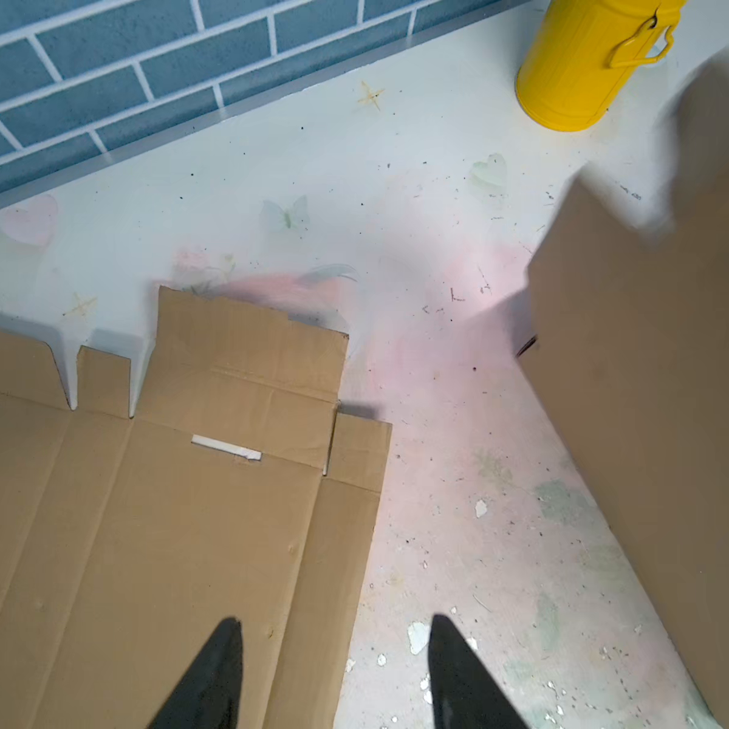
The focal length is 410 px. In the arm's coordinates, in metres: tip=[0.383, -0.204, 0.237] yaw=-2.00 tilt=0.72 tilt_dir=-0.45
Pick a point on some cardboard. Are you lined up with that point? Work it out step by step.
Cardboard: at (12, 553)
Where the gripper would land if lowered straight down: (319, 547)
Offset right in the picture ≈ -0.235 m
Offset up in the picture ≈ -0.002 m
Picture right, in the arm's axes = (cos(yaw), sin(yaw)) = (cos(-2.00), sin(-2.00)) = (-0.416, -0.909)
Picture up, in the arm's axes = (-sin(yaw), cos(yaw)) = (0.909, -0.416)
Move = offset right × picture right + offset up × picture up = -0.235 × (-0.416, -0.909) + (-0.002) × (0.909, -0.416) = (0.096, 0.214) m
Target = tip + move = (0.383, -0.204) + (0.096, 0.214) = (0.479, 0.010) m
Distance to move = √(0.096² + 0.214²) = 0.235 m
Lined up (within 0.02 m)? 0.235 ≥ 0.02, so no
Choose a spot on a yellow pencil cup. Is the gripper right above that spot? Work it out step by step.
Yellow pencil cup: at (595, 41)
Where the gripper would land if lowered straight down: (319, 547)
Offset right in the picture ≈ 0.217 m
Offset up in the picture ≈ 0.362 m
Picture right, in the arm's axes = (cos(yaw), sin(yaw)) = (cos(-2.00), sin(-2.00)) = (-0.416, -0.909)
Picture up, in the arm's axes = (-sin(yaw), cos(yaw)) = (0.909, -0.416)
Move = offset right × picture right + offset up × picture up = 0.217 × (-0.416, -0.909) + 0.362 × (0.909, -0.416) = (0.239, -0.348) m
Target = tip + move = (0.383, -0.204) + (0.239, -0.348) = (0.622, -0.552) m
Distance to move = √(0.239² + (-0.348)²) = 0.422 m
Lined up (within 0.02 m)? 0.422 ≥ 0.02, so no
